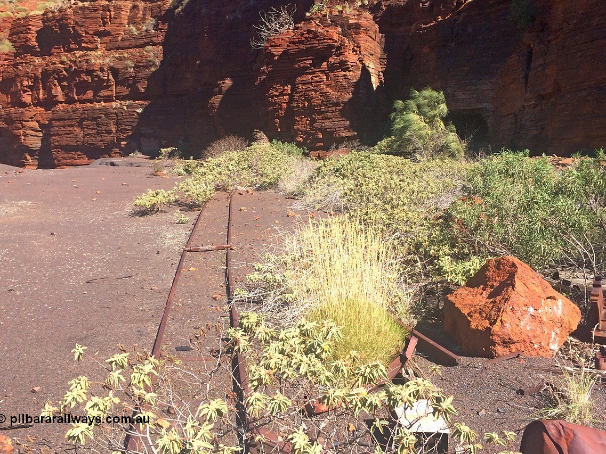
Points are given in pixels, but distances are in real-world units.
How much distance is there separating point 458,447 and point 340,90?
54.9 ft

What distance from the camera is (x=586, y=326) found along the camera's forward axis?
4.05 meters

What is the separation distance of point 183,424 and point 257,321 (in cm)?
72

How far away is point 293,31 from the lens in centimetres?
1874

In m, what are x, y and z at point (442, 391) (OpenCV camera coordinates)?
(1.02, 1.20, 3.41)

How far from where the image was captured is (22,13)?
33327mm

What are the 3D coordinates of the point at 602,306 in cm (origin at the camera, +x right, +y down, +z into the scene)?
(254, 67, 395)

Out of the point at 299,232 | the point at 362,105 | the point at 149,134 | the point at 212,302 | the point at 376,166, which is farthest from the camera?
the point at 149,134

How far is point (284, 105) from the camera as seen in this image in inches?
748

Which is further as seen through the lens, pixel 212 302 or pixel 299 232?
pixel 299 232

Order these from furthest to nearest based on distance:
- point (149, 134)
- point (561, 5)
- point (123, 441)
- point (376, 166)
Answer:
point (149, 134), point (561, 5), point (376, 166), point (123, 441)

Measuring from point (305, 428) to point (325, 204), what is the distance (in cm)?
742

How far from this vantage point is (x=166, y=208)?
34.4ft

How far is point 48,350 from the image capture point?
12.9 ft

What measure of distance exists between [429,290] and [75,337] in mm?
3593

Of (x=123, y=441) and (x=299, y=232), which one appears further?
(x=299, y=232)

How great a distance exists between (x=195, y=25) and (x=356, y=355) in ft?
91.6

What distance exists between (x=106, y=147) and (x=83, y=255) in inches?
913

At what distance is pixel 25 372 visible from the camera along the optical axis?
3553mm

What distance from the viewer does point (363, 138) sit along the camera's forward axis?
18.3 m

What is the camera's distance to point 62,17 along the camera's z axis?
28884 millimetres

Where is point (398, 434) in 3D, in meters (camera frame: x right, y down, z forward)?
(0.40, 0.87, 1.97)
